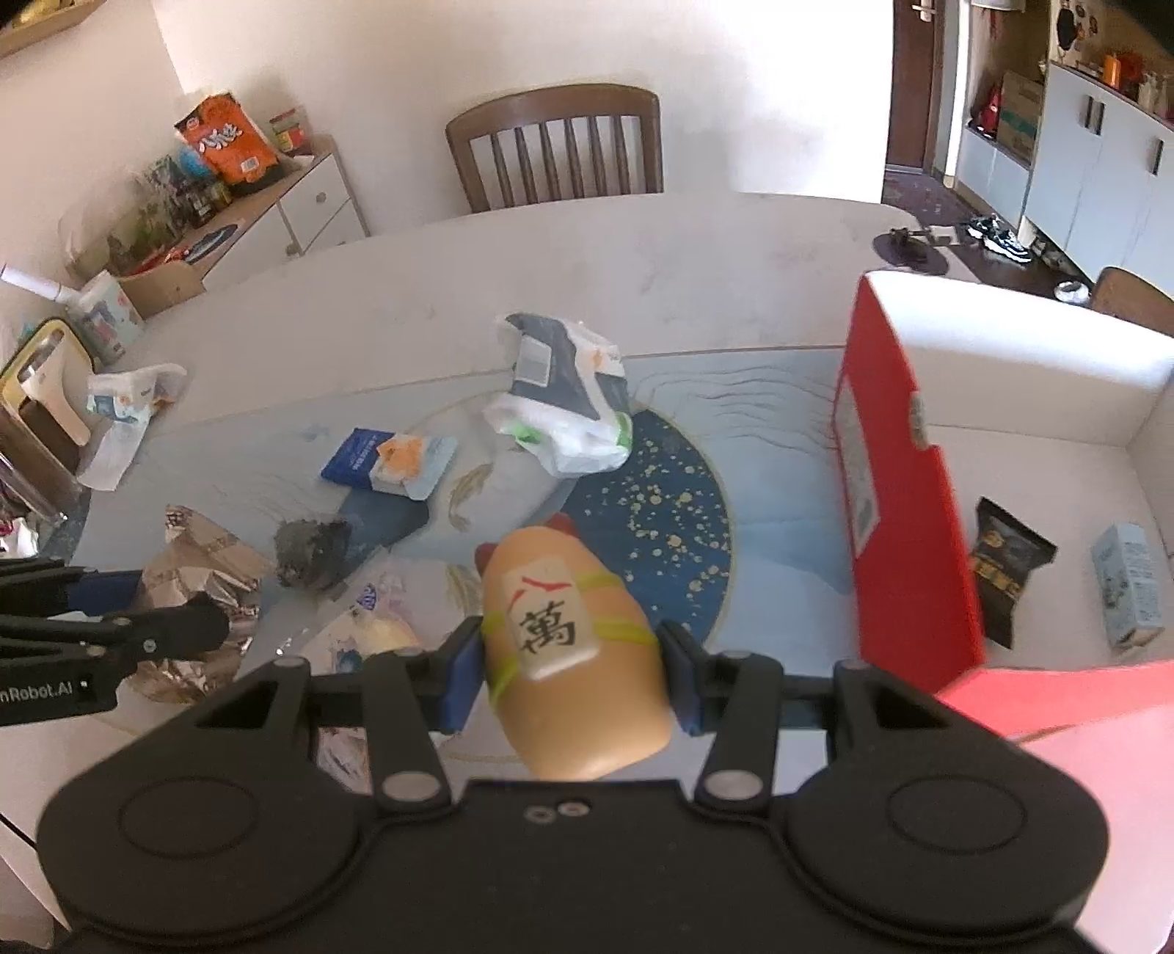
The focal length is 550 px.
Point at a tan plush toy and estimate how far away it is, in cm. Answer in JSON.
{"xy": [572, 654], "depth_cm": 11.2}
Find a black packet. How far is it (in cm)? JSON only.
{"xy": [1004, 555], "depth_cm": 21.2}
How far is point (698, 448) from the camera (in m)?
0.33
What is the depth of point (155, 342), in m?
0.59
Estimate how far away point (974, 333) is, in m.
0.24
